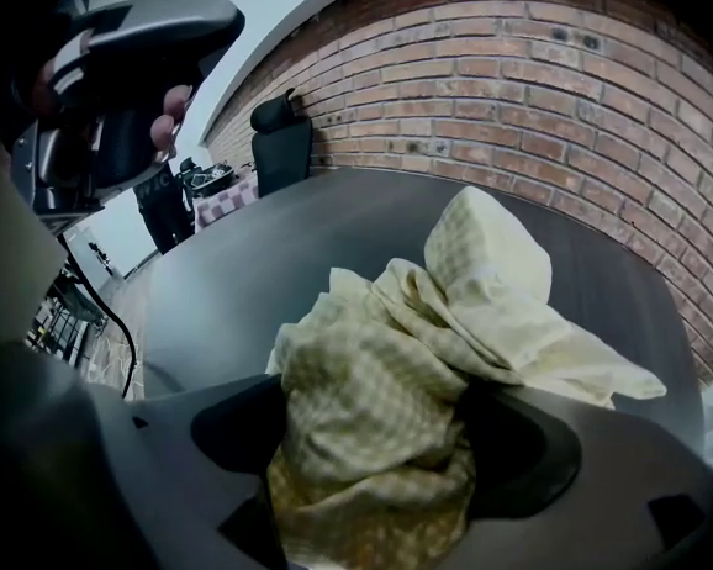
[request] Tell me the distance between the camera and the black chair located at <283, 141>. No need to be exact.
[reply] Approximately 72 cm.
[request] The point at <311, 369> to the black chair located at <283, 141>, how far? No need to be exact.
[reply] Around 101 cm.
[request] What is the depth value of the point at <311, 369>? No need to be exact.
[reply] 7 cm from the camera.
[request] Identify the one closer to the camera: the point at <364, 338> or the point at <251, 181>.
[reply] The point at <364, 338> is nearer.
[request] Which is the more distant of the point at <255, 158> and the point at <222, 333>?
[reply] My answer is the point at <255, 158>.
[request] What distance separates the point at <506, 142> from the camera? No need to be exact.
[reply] Looks like 31 cm.
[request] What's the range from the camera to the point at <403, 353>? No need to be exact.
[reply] That's 6 cm.
